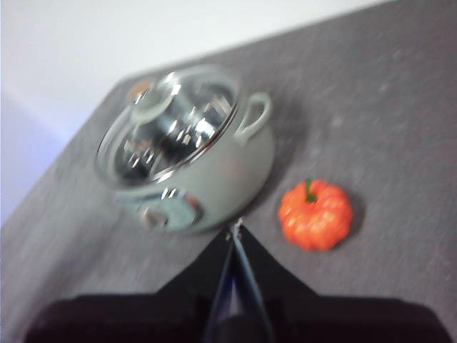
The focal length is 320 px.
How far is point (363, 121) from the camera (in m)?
0.471
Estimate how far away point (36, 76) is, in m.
1.122
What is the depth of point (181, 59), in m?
0.952
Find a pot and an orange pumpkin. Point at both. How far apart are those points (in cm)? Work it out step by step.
Pot: pixel (207, 128), depth ~ 55.6 cm
Orange pumpkin: pixel (315, 214), depth ~ 35.1 cm
Gap across the image ~ 18.1 cm
Depth gap = 55.6 - 35.1 = 20.5 cm
Total distance = sqrt(gap across the image**2 + depth gap**2) = sqrt(18.1**2 + 20.5**2) = 27.3 cm
